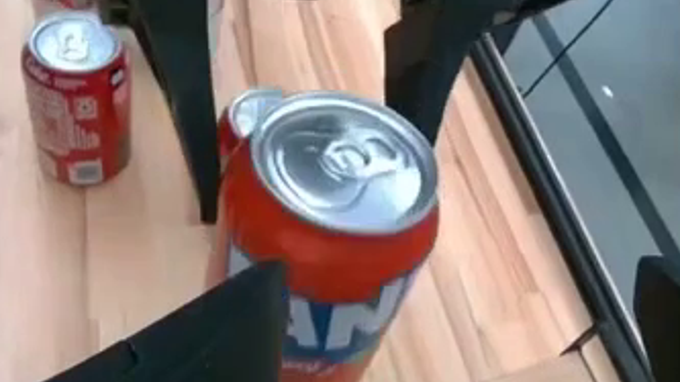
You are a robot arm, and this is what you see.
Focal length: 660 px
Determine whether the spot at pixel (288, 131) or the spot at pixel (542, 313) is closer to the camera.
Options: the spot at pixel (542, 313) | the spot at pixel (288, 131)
the spot at pixel (288, 131)
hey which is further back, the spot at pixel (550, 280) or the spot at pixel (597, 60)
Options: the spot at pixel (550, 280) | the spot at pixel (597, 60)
the spot at pixel (597, 60)
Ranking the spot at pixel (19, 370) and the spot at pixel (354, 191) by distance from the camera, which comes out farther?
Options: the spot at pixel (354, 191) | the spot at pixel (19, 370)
the spot at pixel (19, 370)
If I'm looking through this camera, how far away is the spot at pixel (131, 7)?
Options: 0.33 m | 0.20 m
0.20 m
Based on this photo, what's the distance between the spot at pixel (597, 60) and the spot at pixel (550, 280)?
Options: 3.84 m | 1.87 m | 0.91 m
1.87 m
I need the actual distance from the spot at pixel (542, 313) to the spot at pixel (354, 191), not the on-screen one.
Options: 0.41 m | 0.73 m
0.41 m
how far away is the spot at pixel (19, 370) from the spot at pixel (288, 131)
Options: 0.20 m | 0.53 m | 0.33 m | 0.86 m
0.33 m
